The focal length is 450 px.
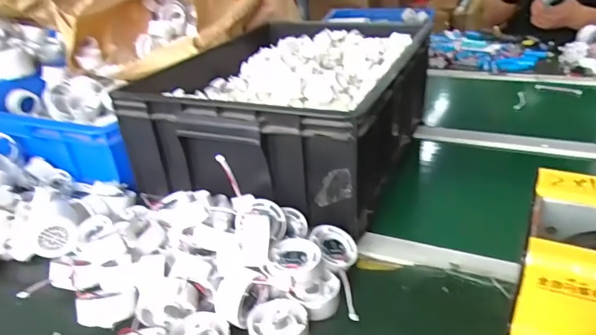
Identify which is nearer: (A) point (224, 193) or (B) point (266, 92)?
(A) point (224, 193)

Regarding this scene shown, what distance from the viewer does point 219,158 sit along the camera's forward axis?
1.694 ft

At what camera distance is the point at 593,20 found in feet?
3.909

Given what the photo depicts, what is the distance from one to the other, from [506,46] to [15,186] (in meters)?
1.143

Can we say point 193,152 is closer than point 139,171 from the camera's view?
Yes

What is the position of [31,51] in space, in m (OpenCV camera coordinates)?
(-0.570, -0.248, 0.969)

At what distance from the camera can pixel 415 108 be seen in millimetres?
847

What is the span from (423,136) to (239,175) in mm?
394

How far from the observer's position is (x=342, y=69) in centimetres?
74.5

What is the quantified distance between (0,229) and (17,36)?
2.284 feet

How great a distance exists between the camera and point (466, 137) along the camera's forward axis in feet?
2.615

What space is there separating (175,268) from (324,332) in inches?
6.53

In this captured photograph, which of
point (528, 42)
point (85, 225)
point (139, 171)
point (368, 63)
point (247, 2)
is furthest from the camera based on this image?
point (528, 42)

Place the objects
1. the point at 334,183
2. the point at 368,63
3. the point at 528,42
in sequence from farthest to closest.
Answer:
the point at 528,42 > the point at 368,63 > the point at 334,183

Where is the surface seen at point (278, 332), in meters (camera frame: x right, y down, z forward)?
(-0.018, 0.151, 0.415)

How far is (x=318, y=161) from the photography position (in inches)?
21.61

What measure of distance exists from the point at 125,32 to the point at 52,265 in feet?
2.578

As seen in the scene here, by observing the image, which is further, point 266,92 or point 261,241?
point 266,92

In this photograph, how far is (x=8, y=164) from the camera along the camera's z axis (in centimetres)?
69.3

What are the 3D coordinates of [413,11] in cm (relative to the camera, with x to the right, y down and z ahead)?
(56.9, -76.7, 223.3)

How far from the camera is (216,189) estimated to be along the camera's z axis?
1.967 ft

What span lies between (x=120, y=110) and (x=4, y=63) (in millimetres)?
491

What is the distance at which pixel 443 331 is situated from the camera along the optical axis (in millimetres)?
426
